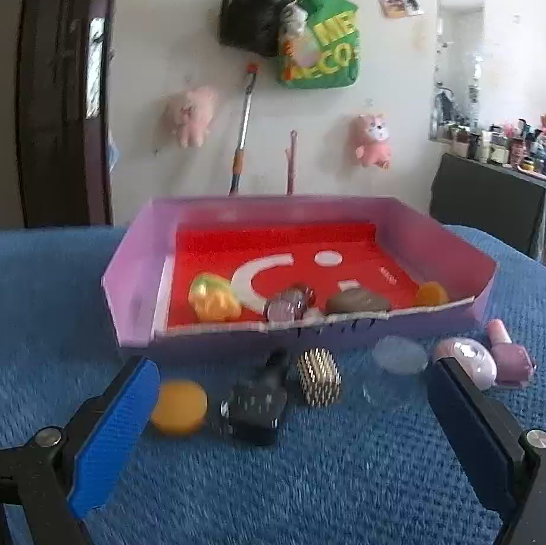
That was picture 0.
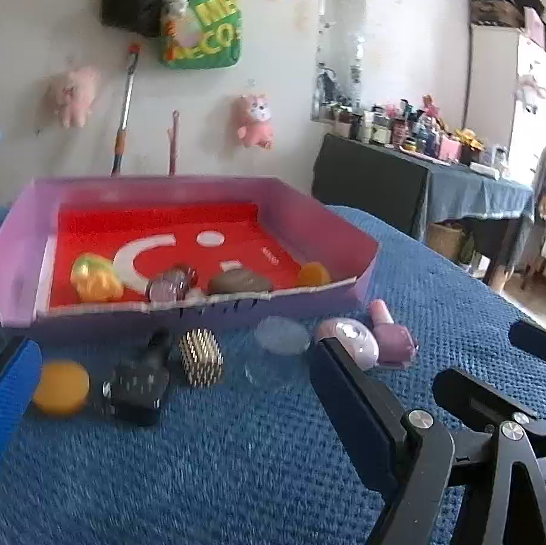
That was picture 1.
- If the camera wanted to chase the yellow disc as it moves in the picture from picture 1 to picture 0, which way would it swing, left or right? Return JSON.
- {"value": "right"}
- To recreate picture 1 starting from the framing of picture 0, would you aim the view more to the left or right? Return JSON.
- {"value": "right"}
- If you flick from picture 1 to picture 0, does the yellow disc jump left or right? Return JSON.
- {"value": "right"}
